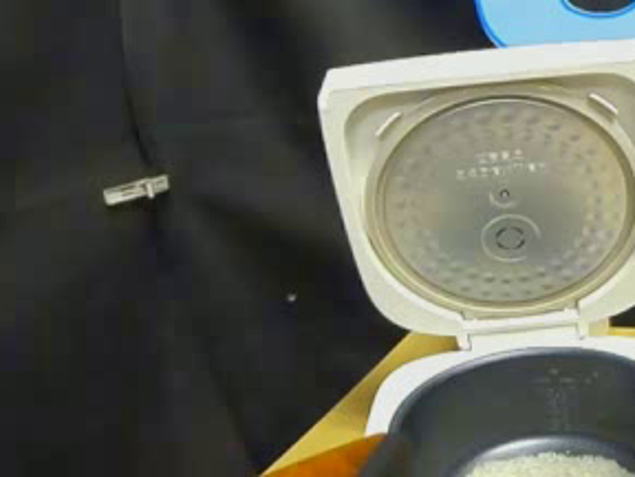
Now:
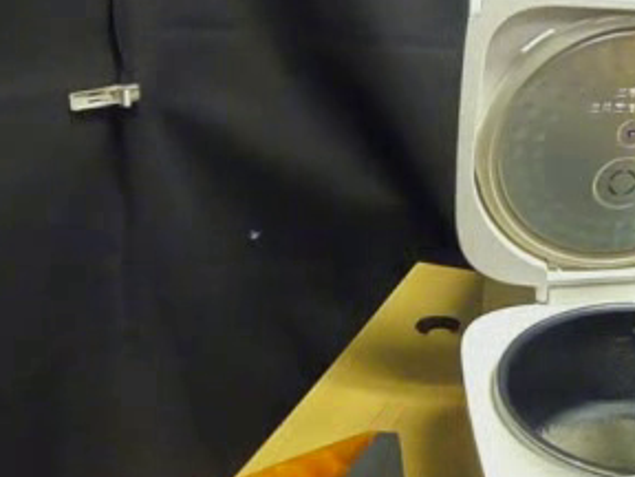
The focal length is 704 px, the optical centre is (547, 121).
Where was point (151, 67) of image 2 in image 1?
[174, 159]
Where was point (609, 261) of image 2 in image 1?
[521, 309]
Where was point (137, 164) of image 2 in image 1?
[175, 244]
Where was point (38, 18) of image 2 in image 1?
[68, 127]
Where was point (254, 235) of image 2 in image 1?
[291, 295]
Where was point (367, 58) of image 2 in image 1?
hidden
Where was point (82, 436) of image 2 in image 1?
out of view
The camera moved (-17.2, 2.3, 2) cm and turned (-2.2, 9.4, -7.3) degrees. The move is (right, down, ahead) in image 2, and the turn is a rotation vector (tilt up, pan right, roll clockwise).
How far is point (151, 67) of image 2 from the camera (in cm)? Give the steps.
Match in image 1: (174, 159)
Lens distortion: too large to triangulate
Depth by eye ≈ 81.1 cm
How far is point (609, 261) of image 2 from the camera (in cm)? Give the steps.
Match in image 1: (521, 309)
Lens distortion: too large to triangulate
Depth by eye ≈ 51.0 cm
